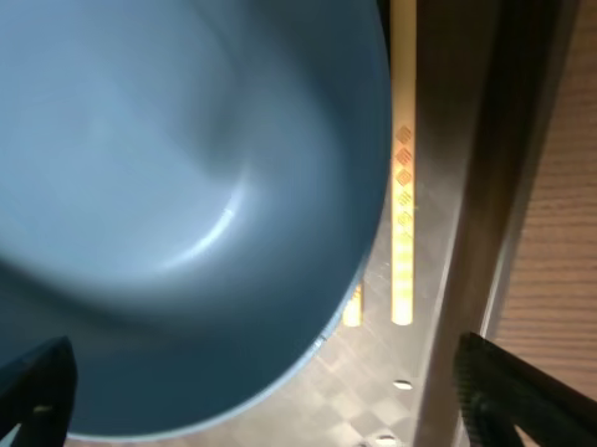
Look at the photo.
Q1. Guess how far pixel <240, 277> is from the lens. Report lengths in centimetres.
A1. 15.1 cm

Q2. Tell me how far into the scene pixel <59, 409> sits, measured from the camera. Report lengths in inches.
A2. 3.3 in

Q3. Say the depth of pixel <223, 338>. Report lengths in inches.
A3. 5.8 in

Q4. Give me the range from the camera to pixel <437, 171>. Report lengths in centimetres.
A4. 14.1 cm

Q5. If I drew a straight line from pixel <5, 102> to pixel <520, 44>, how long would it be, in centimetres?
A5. 18.3 cm

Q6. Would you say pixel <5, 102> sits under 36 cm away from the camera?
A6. yes

